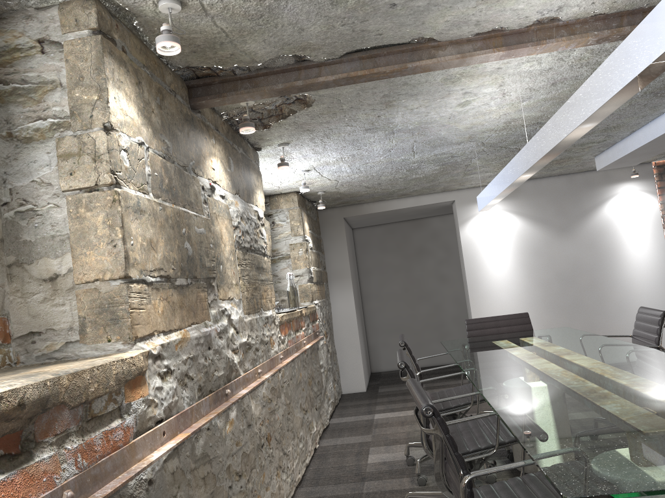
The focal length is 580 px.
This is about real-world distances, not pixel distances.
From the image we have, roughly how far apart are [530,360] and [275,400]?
1398 millimetres

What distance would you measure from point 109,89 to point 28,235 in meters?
0.50

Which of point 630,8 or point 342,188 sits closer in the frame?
point 630,8

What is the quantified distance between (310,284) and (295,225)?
566mm

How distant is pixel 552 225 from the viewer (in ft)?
21.1

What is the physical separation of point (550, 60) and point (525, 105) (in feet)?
2.40

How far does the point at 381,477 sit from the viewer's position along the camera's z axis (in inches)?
140

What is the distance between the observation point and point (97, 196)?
1.69 m

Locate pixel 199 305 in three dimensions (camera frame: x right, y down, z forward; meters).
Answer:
(-0.52, 0.22, 2.26)

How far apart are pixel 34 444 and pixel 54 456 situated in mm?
59

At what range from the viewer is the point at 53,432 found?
121cm

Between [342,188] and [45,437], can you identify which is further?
[342,188]

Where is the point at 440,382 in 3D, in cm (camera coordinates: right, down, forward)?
(123, 152, 655)

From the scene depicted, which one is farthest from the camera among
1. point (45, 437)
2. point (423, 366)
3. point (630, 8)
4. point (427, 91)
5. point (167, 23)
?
point (423, 366)

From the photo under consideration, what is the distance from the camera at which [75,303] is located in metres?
1.70

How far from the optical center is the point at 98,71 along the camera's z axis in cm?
172

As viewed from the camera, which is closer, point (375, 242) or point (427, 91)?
point (427, 91)

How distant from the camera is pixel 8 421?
3.58 ft

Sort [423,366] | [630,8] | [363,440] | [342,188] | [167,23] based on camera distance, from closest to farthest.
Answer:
[167,23] → [630,8] → [363,440] → [342,188] → [423,366]

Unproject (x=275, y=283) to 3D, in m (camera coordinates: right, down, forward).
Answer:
(-0.53, 0.32, 5.35)

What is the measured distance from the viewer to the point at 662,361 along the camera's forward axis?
2413 millimetres

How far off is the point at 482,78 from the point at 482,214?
148 inches

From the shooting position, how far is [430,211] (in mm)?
7297
